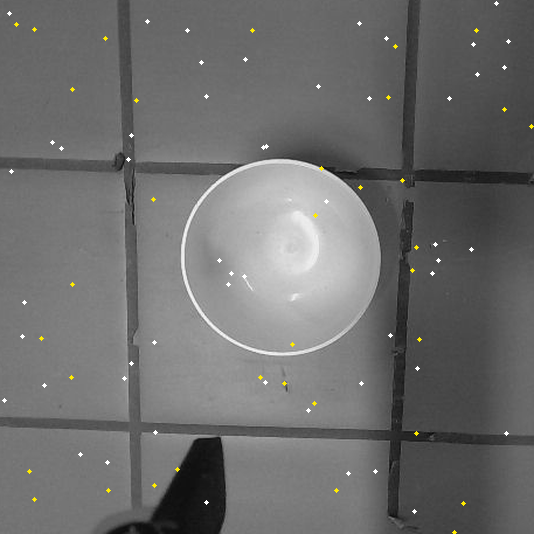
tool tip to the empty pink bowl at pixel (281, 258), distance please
32.0 cm
